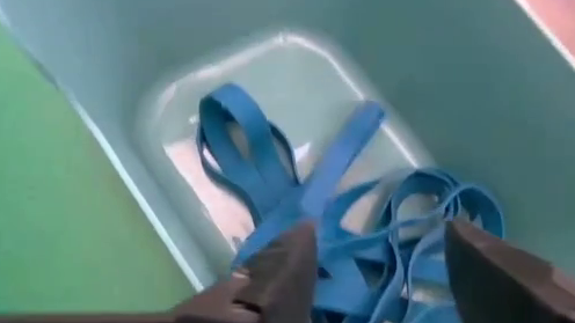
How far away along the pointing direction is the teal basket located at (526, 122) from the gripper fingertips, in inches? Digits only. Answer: 4.5
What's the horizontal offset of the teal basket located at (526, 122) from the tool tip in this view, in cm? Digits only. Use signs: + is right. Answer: 9.4
